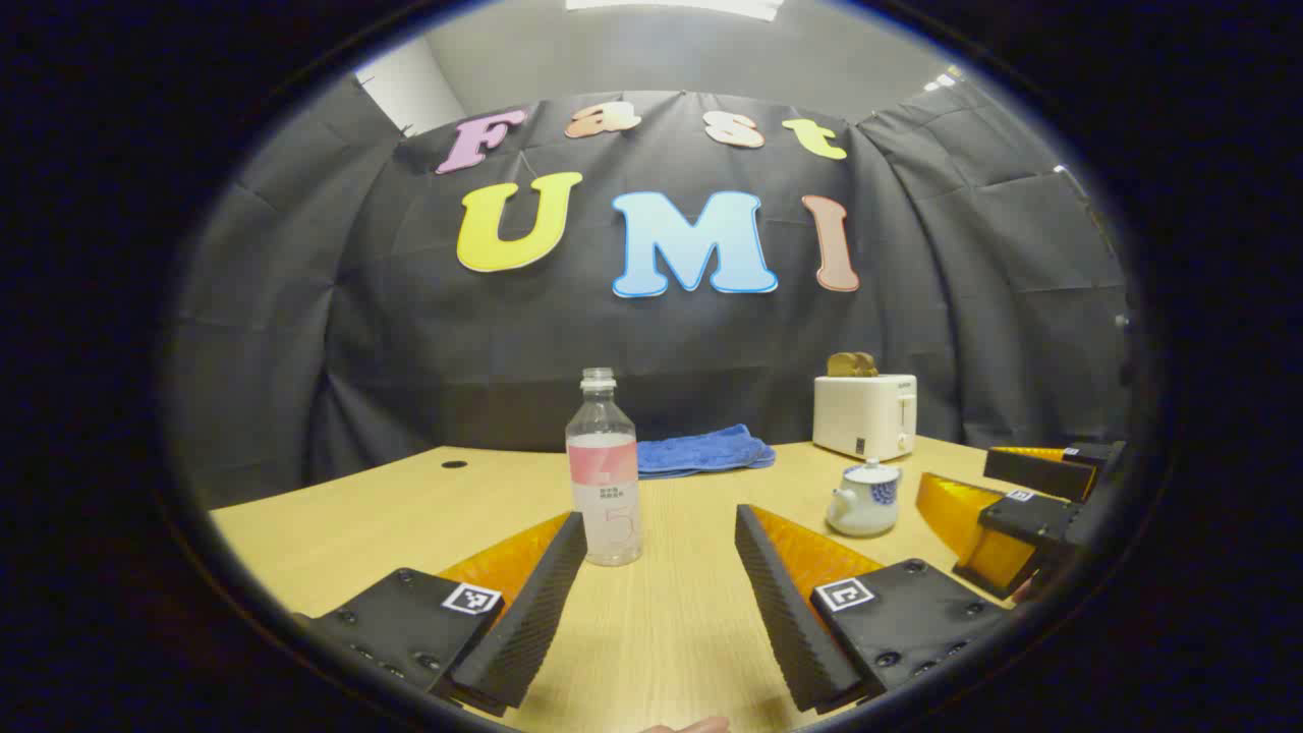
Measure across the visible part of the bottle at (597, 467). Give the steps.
Actual size ≈ 6.3 cm
Edges: (569, 469), (637, 465)
Size in the image = √((637 - 569)² + (469 - 465)²) = 68 px
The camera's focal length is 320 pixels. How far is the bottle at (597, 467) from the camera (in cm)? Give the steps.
Depth = focal length × actual size / size in the image = 320 × 6.3 / 68 = 29.6 cm
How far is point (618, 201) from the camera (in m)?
0.739
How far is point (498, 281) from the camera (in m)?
0.753
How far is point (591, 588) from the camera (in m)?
0.235
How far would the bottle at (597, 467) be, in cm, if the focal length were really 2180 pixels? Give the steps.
Depth = focal length × actual size / size in the image = 2180 × 6.3 / 68 = 202.0 cm
